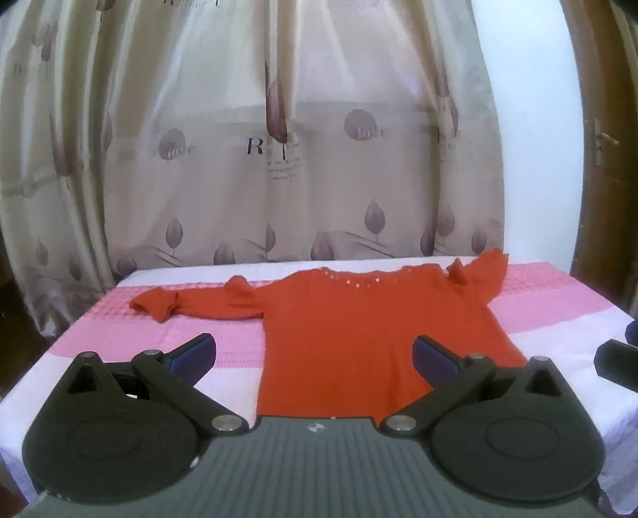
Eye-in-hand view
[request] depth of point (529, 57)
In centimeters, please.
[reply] 54.2 cm from the camera.
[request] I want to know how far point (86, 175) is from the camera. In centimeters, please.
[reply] Depth: 54.8 cm.
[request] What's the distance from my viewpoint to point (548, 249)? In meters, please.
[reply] Point (548, 249) sits about 0.738 m away.
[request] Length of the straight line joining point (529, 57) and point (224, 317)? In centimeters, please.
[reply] 105.2 cm or so.
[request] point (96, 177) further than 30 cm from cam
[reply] yes
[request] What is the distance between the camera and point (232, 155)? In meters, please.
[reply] The camera is 0.627 m from point (232, 155).
